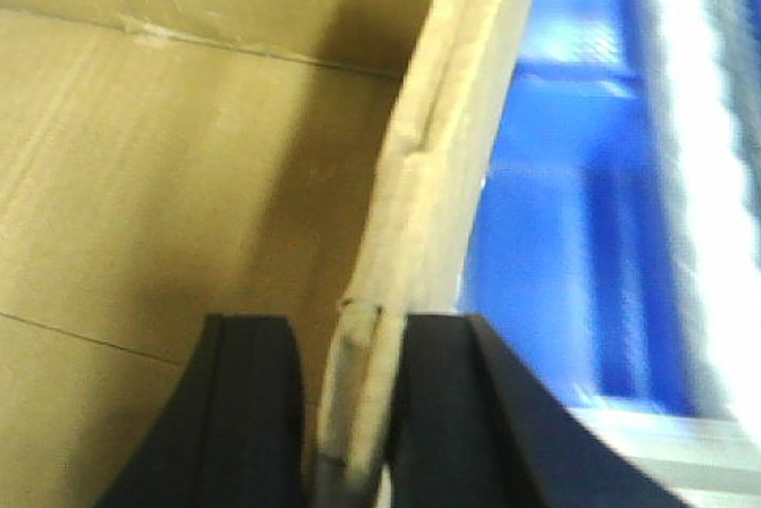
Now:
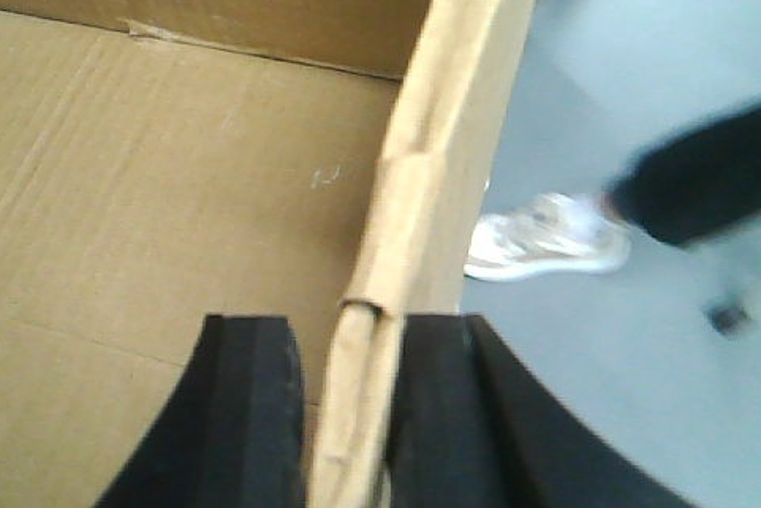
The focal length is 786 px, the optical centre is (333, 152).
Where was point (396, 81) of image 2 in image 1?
[393, 79]
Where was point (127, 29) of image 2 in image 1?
[122, 25]
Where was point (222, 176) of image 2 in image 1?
[217, 171]
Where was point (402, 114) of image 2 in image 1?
moved
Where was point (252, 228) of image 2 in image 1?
[247, 224]
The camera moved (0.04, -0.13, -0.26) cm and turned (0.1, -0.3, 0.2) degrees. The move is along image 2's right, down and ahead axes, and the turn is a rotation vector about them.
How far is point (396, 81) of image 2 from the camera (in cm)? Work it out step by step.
Same point in image 1: (393, 79)
Lens distortion: small
With the camera's turn undone = (393, 79) rotated by (-0.1, 0.3, -0.2) degrees = (397, 80)
Disparity in x = 397 - 396 = 1 px, too small to triangulate
Depth by eye ≈ 35.9 cm
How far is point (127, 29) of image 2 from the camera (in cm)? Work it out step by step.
Same point in image 1: (122, 25)
Lens distortion: small
With the camera's turn undone = (122, 25) rotated by (-0.1, 0.3, -0.2) degrees = (126, 27)
Disparity in y = 27 - 29 = -2 px, too small to triangulate
Depth by eye ≈ 37.7 cm
